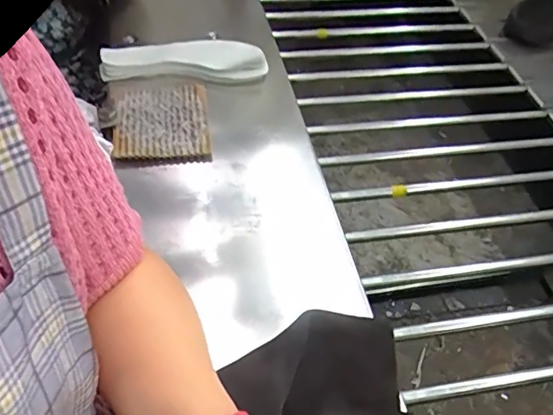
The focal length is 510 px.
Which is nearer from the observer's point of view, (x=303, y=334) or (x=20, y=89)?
(x=20, y=89)

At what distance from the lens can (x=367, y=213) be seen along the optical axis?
852 millimetres

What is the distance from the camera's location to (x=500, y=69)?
0.831m

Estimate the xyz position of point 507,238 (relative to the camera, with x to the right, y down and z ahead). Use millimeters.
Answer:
(389, 52, 869)

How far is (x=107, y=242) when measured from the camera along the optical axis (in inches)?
12.90

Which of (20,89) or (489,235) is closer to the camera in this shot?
(20,89)

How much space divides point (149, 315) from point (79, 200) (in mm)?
98

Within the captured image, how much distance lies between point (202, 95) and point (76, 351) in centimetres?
43.8

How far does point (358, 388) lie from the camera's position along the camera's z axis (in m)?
0.417

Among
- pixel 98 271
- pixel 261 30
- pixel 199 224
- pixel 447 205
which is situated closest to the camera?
pixel 98 271

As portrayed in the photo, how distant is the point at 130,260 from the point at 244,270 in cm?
74.2

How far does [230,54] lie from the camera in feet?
2.300

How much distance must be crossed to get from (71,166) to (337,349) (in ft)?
0.886

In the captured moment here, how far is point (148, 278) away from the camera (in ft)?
1.215

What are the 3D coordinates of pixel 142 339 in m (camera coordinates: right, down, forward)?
(-0.086, 0.085, 0.330)

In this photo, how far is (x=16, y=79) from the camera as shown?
22.4cm

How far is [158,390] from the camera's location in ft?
1.006

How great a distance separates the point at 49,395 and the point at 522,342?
0.682m

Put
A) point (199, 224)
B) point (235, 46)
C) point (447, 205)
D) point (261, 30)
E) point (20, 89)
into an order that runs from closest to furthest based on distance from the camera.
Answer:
point (20, 89), point (235, 46), point (261, 30), point (447, 205), point (199, 224)

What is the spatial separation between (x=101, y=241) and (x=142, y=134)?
0.303 m

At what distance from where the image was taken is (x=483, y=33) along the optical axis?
2.906 feet

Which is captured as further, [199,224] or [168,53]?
[199,224]

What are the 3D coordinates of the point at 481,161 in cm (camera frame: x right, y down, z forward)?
(34.7, -7.7, 87.2)
